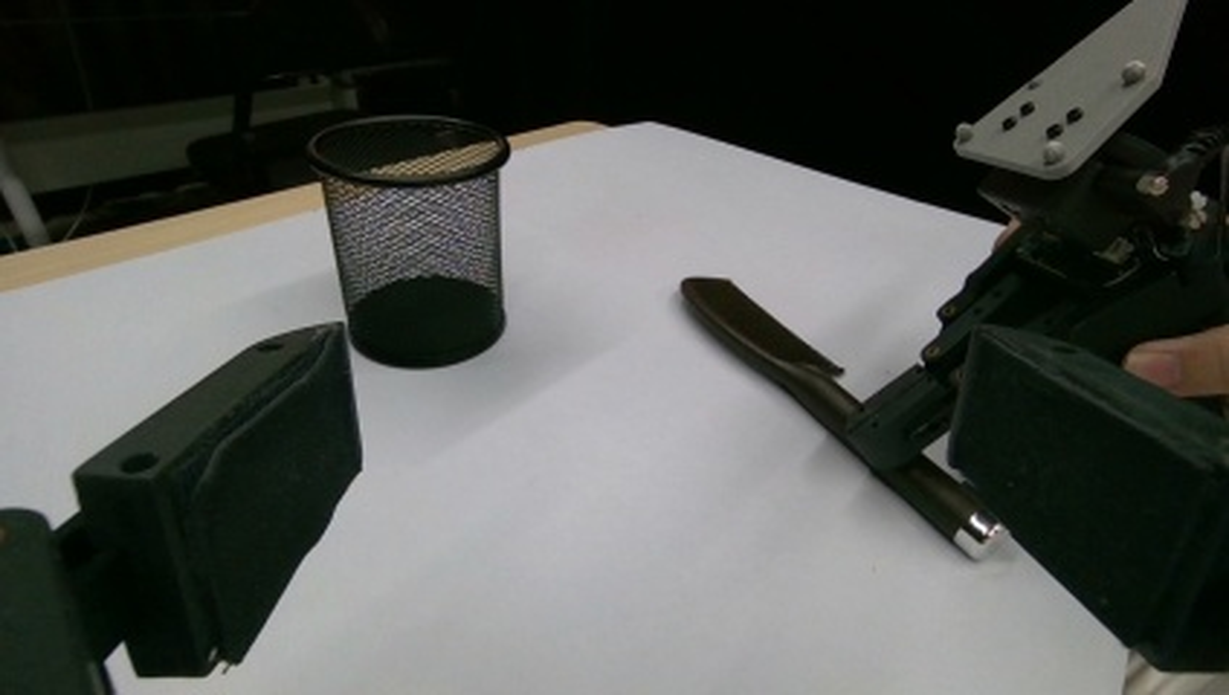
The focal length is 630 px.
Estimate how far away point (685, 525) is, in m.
0.244
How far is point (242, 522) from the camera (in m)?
0.066
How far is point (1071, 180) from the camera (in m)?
0.199
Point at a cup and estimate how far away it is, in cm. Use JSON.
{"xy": [404, 291], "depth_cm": 28.7}
